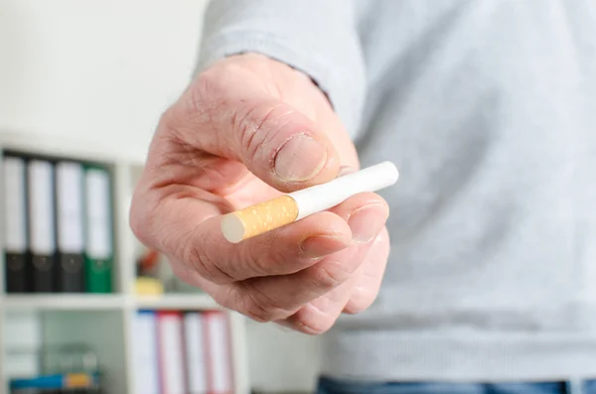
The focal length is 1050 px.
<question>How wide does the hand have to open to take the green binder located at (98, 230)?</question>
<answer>Just about 0.07 m.</answer>
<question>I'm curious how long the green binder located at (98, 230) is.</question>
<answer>My estimate is 0.31 m.</answer>
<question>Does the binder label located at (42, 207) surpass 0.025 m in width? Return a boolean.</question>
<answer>True</answer>
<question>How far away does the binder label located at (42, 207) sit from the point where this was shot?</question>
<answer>I'd estimate 2.43 m.</answer>
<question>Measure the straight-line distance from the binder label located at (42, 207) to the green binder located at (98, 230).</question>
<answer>It's about 0.20 m.</answer>
